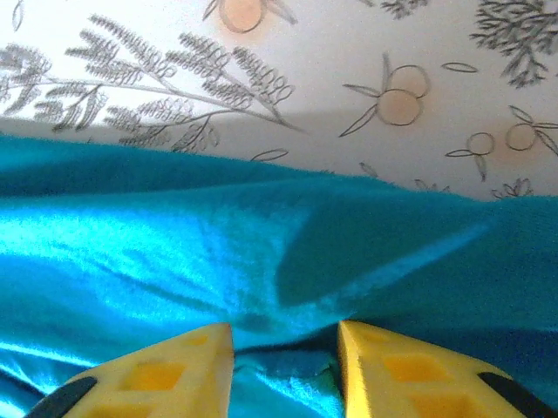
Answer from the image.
1. does the surface at <440, 242> exceed 0.03 metres in distance from the camera
(A) Yes
(B) No
A
2. Tell me the distance from the viewpoint to the surface at <189, 372>.
(A) 0.037 metres
(B) 0.012 metres
(C) 0.021 metres
(D) 0.066 metres
D
3. The surface at <515, 169> or the surface at <40, 344>, farther from camera?
(A) the surface at <515, 169>
(B) the surface at <40, 344>
B
4. Any idea how far the surface at <40, 344> is from the surface at <172, 318>?
(A) 0.090 metres
(B) 0.145 metres
(C) 0.056 metres
C
5. How far is the surface at <180, 344> from me, looking through this camera?
(A) 0.077 metres
(B) 0.146 metres
A
6. The surface at <172, 318>: more than 0.07 metres from the lens or not?
(A) No
(B) Yes
B
7. Would you say the surface at <474, 366> sits under 0.03 metres away from the camera?
(A) Yes
(B) No
B
